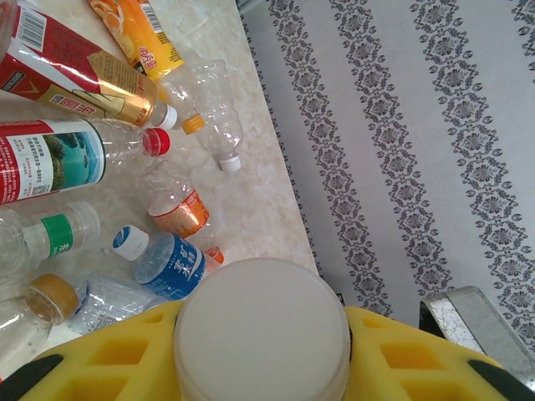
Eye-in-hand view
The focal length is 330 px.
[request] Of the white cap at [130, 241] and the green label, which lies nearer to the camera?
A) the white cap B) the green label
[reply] B
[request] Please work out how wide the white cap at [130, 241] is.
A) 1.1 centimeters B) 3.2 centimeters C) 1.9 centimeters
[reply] B
